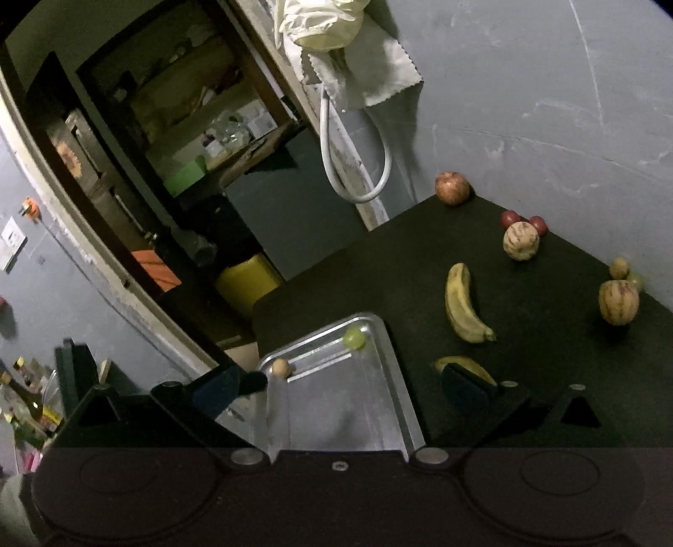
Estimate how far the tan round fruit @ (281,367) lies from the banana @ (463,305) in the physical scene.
25.7cm.
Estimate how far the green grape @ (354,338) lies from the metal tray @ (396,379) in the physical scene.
9.0cm.
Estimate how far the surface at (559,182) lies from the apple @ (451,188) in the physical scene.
22.2cm.
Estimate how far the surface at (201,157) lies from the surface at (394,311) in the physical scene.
189.9cm.
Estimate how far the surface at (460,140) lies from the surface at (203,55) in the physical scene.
189.9cm.
